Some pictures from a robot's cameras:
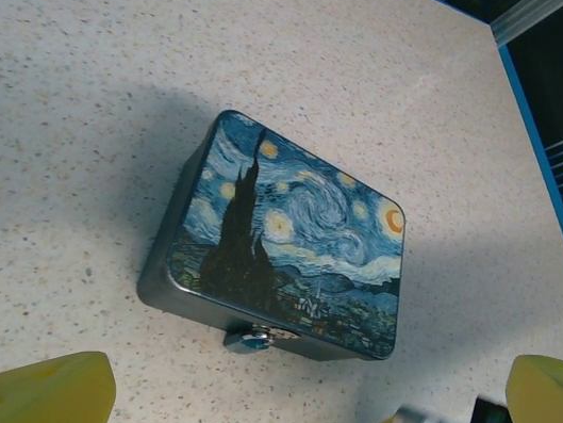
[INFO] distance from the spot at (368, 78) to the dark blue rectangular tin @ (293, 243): 31.4 cm
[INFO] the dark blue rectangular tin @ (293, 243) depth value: 27.3 cm
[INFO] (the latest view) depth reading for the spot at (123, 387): 26.2 cm
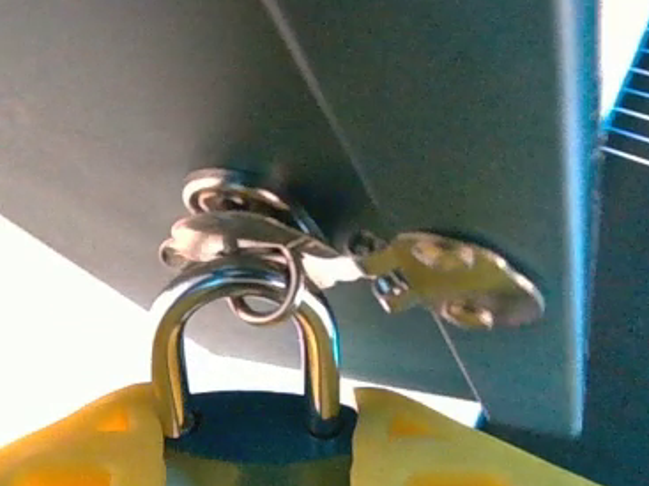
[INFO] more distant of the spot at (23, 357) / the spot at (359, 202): the spot at (23, 357)
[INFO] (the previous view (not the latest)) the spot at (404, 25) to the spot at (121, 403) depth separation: 33.9 cm
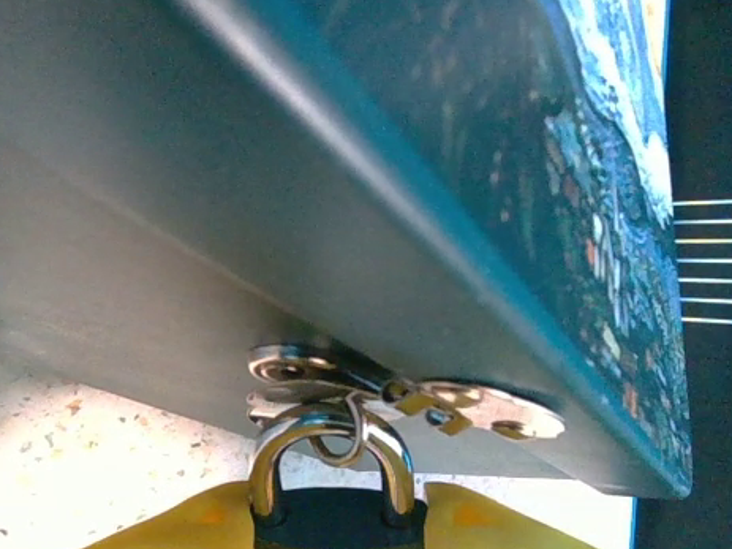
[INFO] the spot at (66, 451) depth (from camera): 11.2 cm
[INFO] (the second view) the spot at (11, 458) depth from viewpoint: 6.9 cm
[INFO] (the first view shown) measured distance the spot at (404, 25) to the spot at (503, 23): 32.1 cm
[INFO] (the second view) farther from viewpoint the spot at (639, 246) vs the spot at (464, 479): the spot at (639, 246)
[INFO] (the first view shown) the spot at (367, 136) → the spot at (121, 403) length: 35.4 cm
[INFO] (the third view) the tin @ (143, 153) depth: 3.6 cm
